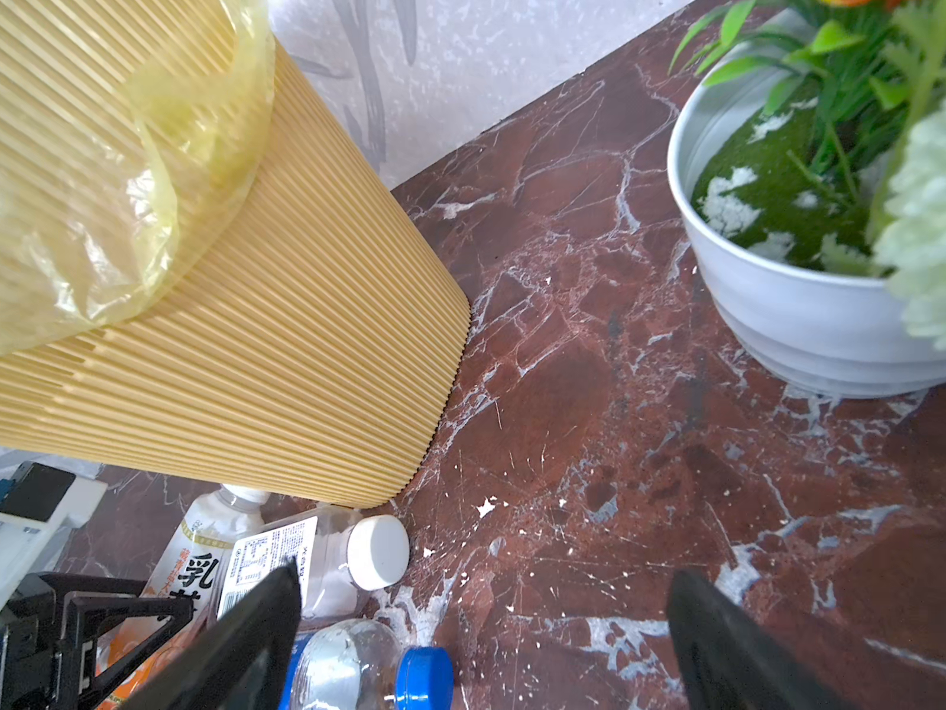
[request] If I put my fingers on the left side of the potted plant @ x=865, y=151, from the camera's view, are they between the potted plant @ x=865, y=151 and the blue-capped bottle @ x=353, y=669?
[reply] yes
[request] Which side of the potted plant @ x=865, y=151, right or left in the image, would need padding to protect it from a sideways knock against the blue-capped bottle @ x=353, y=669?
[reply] left
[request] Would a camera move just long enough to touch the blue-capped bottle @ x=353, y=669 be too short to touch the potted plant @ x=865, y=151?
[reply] no
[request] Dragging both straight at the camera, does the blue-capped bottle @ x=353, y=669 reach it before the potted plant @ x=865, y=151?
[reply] no
